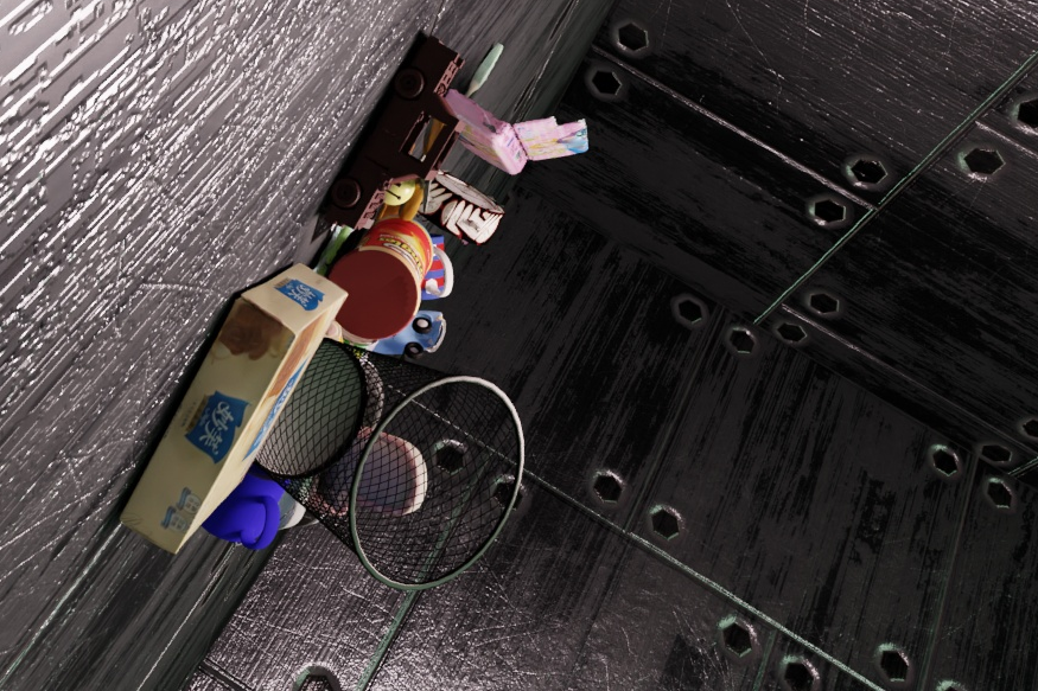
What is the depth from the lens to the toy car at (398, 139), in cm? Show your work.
Edge pixels: (454, 50), (354, 224)
Actual size across the view ~ 16.5 cm
Size in the image = sqrt((454 - 354)**2 + (224 - 50)**2) = 201 px
Focal length ~ 1090 px
Depth = focal length * actual size / size in the image = 1090 * 16.5 / 201 = 89.5 cm
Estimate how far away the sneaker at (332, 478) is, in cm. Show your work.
Edge pixels: (365, 352), (305, 522)
Actual size across the view ~ 23.3 cm
Size in the image = sqrt((365 - 305)**2 + (522 - 352)**2) = 180 px
Depth = focal length * actual size / size in the image = 1090 * 23.3 / 180 = 141.1 cm
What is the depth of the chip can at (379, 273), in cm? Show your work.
Edge pixels: (379, 220), (379, 340)
Actual size across the view ~ 12.0 cm
Size in the image = 340 - 220 = 120 px
Depth = focal length * actual size / size in the image = 1090 * 12.0 / 120 = 109.0 cm
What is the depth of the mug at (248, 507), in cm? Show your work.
Edge pixels: (267, 473), (213, 536)
Actual size across the view ~ 8.2 cm
Size in the image = sqrt((267 - 213)**2 + (536 - 473)**2) = 83 px
Depth = focal length * actual size / size in the image = 1090 * 8.2 / 83 = 107.7 cm
